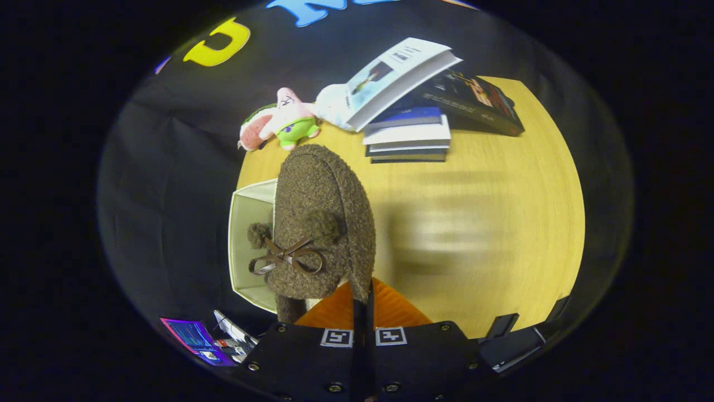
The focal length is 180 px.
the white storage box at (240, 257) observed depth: 337mm
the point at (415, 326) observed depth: 66mm
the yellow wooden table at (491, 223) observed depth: 278mm
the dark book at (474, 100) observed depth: 229mm
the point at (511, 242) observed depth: 252mm
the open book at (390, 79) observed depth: 213mm
